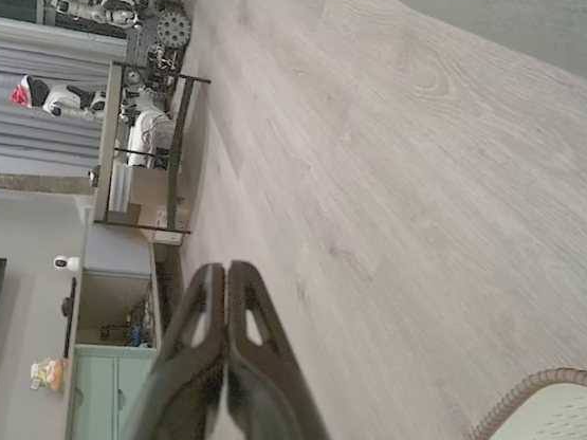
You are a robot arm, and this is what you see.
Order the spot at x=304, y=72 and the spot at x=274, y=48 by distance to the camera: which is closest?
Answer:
The spot at x=304, y=72.
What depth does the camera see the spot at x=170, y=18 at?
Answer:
About 3.10 metres.
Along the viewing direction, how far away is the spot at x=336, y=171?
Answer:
About 1.14 metres.
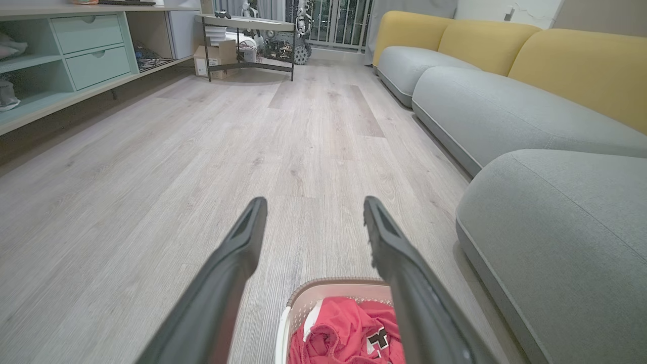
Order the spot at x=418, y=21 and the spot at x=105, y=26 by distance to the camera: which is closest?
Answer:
The spot at x=105, y=26.
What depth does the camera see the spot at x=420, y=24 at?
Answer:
About 2.55 metres.
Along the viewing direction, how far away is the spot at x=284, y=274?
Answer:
About 0.63 metres.
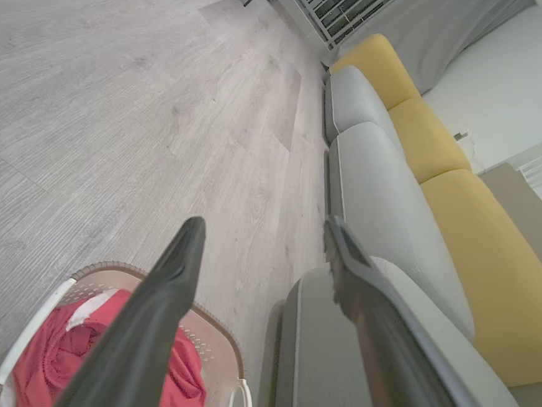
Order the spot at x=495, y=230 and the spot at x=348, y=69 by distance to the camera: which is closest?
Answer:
The spot at x=495, y=230.
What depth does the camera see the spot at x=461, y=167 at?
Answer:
About 1.93 metres.
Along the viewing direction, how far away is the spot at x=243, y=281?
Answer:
About 0.80 metres.
